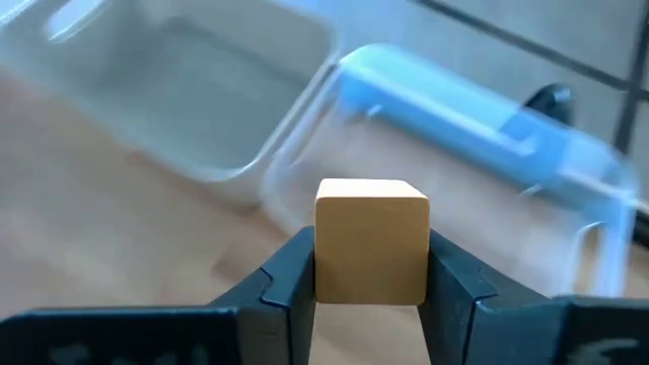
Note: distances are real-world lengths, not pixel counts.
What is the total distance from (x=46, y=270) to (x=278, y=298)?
0.861 feet

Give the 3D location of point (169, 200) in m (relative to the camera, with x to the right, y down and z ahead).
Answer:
(-0.128, 0.013, 0.261)

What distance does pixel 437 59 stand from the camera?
147.2cm

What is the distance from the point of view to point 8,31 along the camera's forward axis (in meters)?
0.213

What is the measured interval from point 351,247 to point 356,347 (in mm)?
176

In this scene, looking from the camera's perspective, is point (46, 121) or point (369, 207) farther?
point (46, 121)

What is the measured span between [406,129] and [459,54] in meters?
1.422

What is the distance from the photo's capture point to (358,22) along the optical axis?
151.9cm

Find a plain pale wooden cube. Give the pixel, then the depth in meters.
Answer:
(370, 240), 0.084 meters

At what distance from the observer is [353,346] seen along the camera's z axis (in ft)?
0.755

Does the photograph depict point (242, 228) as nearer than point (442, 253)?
No

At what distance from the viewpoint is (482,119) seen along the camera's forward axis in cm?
25.6

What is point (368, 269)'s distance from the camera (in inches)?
3.33

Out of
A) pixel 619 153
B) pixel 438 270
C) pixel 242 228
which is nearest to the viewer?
pixel 438 270

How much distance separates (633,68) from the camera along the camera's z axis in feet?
5.099

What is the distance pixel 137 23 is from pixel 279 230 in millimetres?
225

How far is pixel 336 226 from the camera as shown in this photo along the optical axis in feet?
0.275

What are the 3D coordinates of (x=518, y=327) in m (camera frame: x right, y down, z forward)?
(0.029, 0.022, 0.050)
